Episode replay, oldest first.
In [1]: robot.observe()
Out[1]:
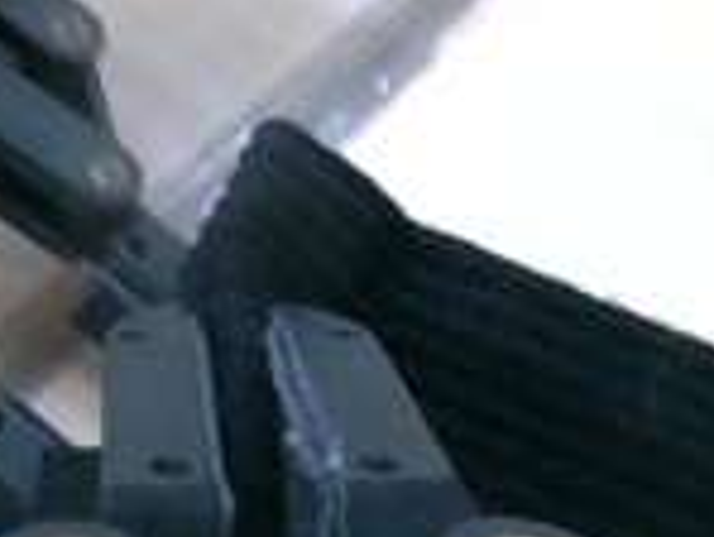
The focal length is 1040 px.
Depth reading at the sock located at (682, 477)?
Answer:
10.7 centimeters
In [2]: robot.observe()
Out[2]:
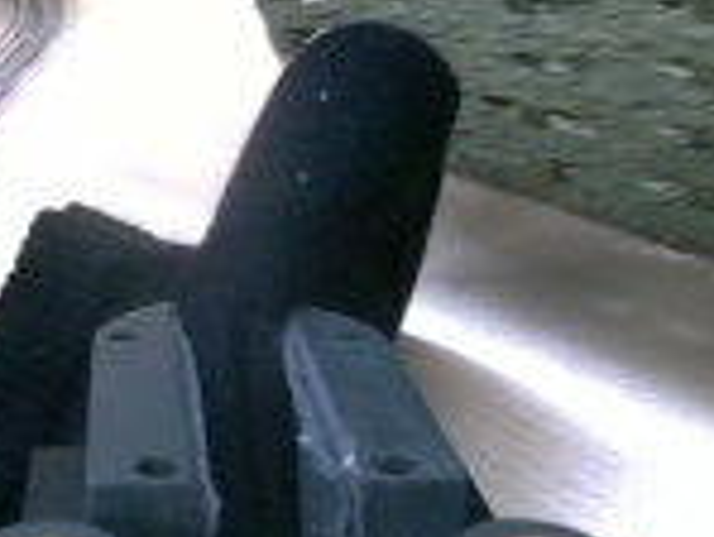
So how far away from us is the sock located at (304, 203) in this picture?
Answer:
11.1 centimeters
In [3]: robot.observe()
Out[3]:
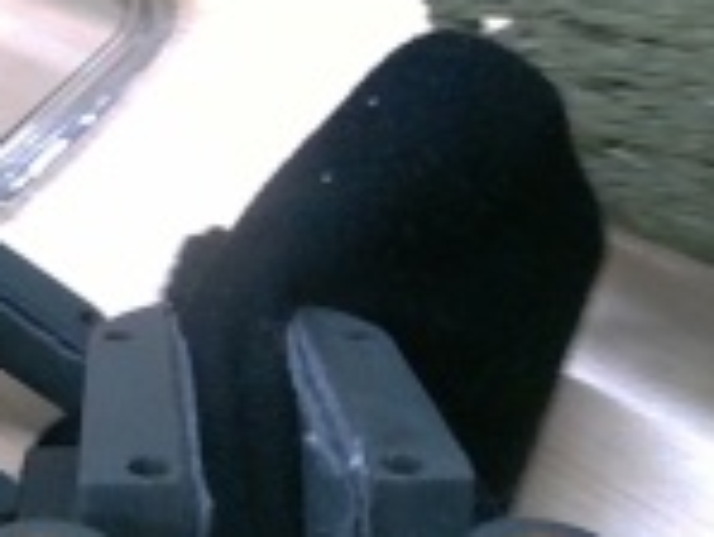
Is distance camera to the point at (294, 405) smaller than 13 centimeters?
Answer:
yes
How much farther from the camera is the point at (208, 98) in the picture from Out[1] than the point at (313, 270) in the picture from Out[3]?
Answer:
11.4 centimeters
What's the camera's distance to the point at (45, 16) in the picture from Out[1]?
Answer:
14.4 centimeters
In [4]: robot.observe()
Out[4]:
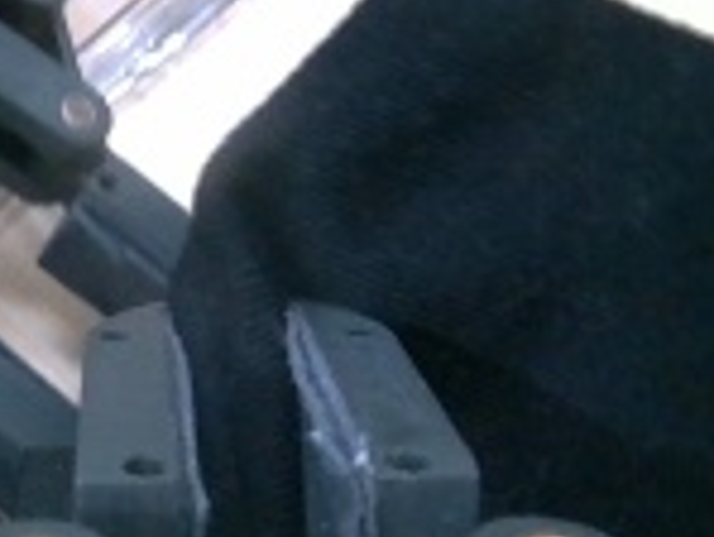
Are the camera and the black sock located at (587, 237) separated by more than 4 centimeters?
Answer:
yes
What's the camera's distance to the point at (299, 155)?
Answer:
9.3 centimeters
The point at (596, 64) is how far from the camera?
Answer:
9.4 centimeters
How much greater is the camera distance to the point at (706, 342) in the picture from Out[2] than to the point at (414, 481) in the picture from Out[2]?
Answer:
9.5 centimeters
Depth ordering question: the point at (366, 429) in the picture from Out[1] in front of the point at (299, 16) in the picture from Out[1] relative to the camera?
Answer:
yes
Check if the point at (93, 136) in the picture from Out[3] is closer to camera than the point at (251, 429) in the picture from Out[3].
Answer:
no
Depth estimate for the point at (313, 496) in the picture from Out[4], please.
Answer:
8.5 centimeters
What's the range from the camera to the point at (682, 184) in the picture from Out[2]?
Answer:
17.0 centimeters
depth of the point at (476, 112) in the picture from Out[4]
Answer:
9.2 centimeters
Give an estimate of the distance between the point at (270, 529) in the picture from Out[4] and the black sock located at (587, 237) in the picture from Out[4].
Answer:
3.6 centimeters
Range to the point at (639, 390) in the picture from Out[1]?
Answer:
10.8 centimeters
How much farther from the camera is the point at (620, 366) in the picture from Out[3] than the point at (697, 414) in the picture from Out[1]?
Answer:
6.6 centimeters
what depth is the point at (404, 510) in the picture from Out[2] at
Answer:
7.5 centimeters
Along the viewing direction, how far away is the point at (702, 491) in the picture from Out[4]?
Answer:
9.0 centimeters
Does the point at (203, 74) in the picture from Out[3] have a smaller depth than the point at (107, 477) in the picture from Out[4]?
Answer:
no
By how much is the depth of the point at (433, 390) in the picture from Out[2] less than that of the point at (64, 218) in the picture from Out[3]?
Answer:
5.5 centimeters
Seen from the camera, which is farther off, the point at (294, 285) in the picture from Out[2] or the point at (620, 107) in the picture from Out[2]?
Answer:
the point at (620, 107) in the picture from Out[2]
